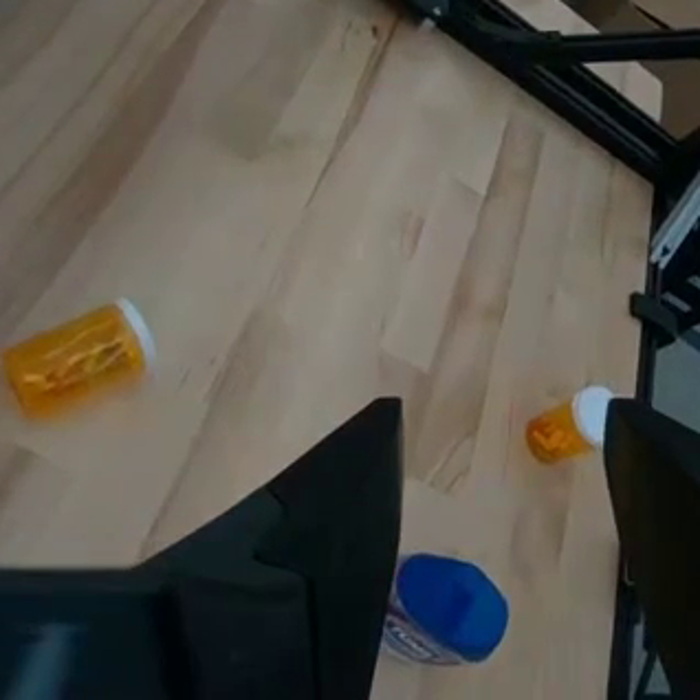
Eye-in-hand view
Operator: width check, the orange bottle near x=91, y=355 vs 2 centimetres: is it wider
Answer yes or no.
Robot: Yes
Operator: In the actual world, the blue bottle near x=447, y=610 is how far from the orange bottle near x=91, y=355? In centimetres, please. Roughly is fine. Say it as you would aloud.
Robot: Twenty-three centimetres
